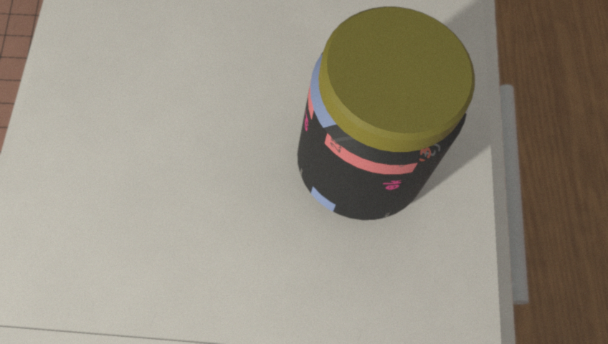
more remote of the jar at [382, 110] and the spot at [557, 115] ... the spot at [557, 115]
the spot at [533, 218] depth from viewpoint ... 1.487 m
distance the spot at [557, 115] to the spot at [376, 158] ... 1.459 m
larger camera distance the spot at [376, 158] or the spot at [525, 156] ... the spot at [525, 156]
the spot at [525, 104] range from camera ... 1.606 m
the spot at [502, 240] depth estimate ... 0.357 m
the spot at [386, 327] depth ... 0.322 m
